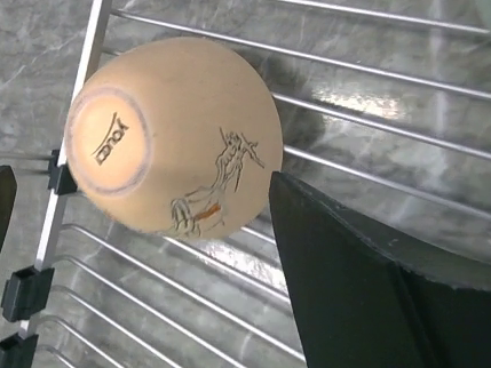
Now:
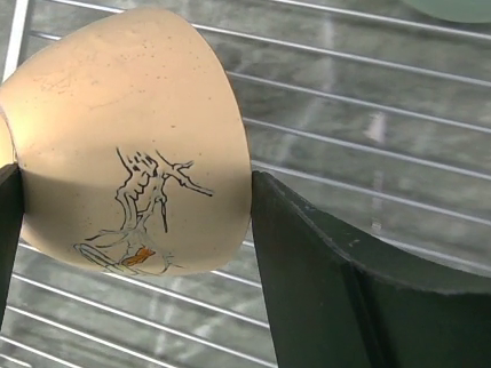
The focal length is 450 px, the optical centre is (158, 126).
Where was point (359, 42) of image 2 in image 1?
[486, 121]
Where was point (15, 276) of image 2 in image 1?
[79, 321]
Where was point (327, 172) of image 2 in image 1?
hidden
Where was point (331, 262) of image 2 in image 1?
on the gripper
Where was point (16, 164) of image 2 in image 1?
moved
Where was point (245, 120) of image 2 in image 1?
hidden
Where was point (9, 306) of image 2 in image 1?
[72, 350]
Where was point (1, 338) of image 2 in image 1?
out of view
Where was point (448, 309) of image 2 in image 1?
on the gripper
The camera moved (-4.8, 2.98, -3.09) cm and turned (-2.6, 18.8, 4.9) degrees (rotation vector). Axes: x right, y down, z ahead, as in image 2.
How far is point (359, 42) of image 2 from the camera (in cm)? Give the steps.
Same point in image 1: (486, 121)
Lens distortion: small
With the camera's turn undone = (486, 121) rotated by (2.6, -18.8, -4.9) degrees = (297, 85)
Parallax in x = 297 - 359 = -62 px
Pixels from centre = 297 - 158 = 139 px
Depth = (focal length * move right - pixels from centre * move ahead) / parallax = (450 * (-4.8) - 139 * (-3.09)) / (-62) = (-2160 - (-429.51)) / (-62) = -1730.49 / (-62) = 27.9 cm
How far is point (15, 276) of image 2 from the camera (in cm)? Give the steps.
Same point in image 1: (79, 321)
Lens distortion: small
With the camera's turn undone = (79, 321) rotated by (2.6, -18.8, -4.9) degrees = (-66, 331)
Parallax in x = -66 - 15 = -81 px
Pixels from centre = -66 - 158 = -224 px
Depth = (focal length * move right - pixels from centre * move ahead) / parallax = (450 * (-4.8) - (-224) * (-3.09)) / (-81) = (-2160 - 692.16) / (-81) = -2852.16 / (-81) = 35.2 cm
